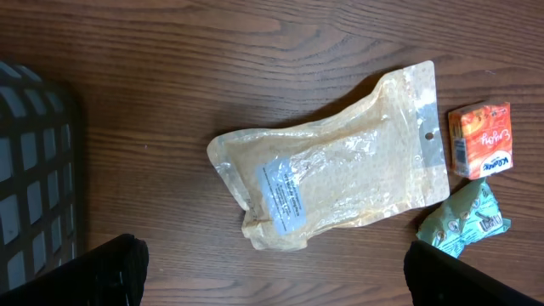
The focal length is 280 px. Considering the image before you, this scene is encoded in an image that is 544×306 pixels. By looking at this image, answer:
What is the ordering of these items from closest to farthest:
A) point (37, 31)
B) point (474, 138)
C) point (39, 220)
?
point (39, 220), point (37, 31), point (474, 138)

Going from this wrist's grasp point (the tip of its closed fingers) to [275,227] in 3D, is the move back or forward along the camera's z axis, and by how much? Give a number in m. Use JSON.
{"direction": "forward", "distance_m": 0.173}

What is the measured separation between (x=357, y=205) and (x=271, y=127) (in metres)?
0.120

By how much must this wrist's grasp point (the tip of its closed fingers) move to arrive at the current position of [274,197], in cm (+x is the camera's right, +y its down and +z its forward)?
(0.2, 0.7, 16.3)

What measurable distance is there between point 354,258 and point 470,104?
8.66 inches

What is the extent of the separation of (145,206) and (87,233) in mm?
68

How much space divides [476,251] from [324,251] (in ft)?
0.670

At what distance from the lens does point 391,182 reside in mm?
287

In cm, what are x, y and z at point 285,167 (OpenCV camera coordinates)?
(1.1, 1.3, 25.3)

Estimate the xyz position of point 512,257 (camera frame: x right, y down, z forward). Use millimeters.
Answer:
(317, 138, 362)

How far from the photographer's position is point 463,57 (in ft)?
0.954

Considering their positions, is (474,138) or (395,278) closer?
(474,138)

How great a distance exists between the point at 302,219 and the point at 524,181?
0.291m

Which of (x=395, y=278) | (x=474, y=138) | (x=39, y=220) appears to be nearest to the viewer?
(x=39, y=220)

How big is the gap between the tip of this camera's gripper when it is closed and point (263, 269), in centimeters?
24.8

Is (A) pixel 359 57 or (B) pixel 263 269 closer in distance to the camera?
(A) pixel 359 57

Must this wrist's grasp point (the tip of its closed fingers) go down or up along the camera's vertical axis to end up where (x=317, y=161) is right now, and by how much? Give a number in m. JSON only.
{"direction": "up", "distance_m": 0.026}

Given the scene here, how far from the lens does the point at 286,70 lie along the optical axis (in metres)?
0.272

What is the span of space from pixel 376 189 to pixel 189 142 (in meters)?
0.196

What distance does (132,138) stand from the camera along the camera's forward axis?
269 mm

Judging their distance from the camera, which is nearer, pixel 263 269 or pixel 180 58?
pixel 180 58

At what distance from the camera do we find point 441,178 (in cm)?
29.7

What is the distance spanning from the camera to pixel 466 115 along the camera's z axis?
279 millimetres

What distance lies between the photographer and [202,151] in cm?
28.0

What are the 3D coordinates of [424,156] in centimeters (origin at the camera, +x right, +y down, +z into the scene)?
(16.1, 0.3, 29.2)

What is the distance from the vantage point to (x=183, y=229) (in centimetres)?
29.7

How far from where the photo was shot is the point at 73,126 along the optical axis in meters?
0.239
